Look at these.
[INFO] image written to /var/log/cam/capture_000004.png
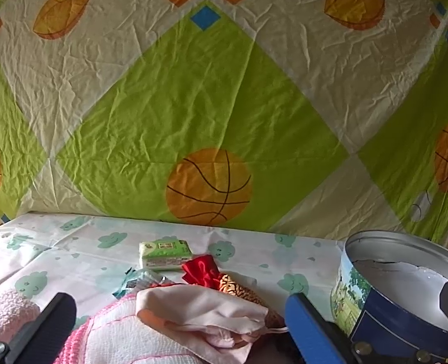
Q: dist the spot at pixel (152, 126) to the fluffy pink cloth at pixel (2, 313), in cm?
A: about 34.6cm
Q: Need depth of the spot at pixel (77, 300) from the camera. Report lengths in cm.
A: about 22.5cm
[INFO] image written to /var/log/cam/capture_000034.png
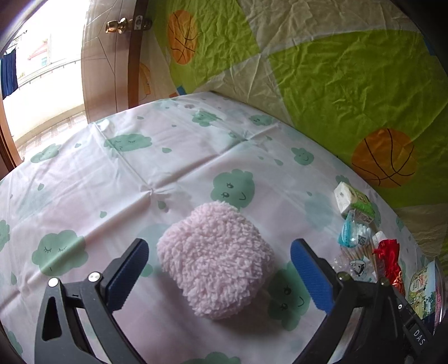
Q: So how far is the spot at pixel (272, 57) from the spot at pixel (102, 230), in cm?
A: about 37.6cm
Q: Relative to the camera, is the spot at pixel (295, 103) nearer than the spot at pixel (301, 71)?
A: nope
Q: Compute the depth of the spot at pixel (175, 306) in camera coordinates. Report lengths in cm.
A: about 9.7cm
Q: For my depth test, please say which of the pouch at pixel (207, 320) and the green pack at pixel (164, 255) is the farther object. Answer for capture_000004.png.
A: the green pack
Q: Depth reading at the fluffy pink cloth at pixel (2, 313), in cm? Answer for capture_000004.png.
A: about 13.6cm
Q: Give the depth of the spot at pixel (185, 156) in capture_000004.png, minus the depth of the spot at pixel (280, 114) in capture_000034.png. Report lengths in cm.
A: 8.4cm
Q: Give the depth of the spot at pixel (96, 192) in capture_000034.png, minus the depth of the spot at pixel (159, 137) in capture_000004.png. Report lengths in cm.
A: -26.5cm
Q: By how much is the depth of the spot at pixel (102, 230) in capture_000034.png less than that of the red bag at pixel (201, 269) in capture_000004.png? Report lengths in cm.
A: 12.5cm
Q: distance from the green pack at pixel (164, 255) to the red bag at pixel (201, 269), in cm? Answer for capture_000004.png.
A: about 8.7cm
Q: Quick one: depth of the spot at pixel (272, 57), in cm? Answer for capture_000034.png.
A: about 24.4cm
